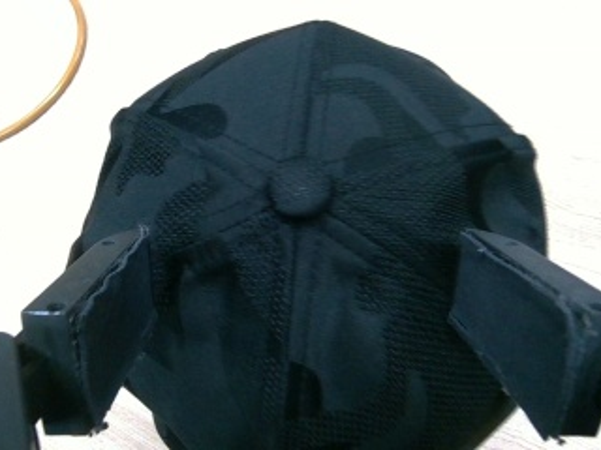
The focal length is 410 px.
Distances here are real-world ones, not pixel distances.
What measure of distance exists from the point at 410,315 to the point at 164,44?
0.848 ft

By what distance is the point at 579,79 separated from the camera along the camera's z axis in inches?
10.30

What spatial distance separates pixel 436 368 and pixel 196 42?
25.9 cm

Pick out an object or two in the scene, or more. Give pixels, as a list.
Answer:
- top button (301, 186)

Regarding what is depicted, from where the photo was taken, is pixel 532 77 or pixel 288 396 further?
pixel 532 77

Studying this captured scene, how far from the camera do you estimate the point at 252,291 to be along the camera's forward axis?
3.66 inches

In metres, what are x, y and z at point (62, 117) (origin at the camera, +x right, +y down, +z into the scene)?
(-0.156, -0.071, 0.254)

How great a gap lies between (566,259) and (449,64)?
0.441 feet

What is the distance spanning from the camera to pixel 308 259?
0.304 feet

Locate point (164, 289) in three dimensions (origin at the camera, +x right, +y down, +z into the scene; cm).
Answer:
(-3.3, 1.6, 9.6)

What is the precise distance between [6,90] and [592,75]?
0.378 meters

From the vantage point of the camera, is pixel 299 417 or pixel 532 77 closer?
pixel 299 417

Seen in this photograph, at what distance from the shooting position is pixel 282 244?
93 millimetres

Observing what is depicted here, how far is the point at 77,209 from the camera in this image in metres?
0.235

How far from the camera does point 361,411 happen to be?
90mm

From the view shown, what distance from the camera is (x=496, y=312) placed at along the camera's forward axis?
79mm

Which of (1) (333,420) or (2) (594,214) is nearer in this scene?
(1) (333,420)

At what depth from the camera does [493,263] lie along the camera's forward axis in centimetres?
8.0
